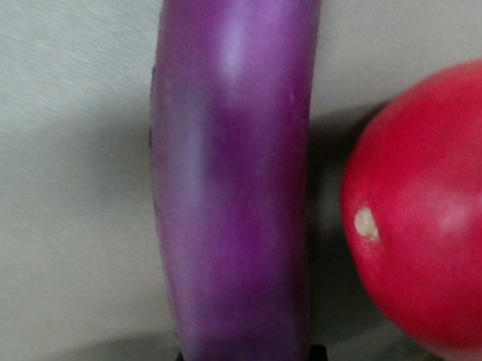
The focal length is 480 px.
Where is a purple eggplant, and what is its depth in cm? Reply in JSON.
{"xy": [239, 21], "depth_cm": 9.7}
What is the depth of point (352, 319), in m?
0.17
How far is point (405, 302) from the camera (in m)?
0.12
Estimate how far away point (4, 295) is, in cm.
14.6
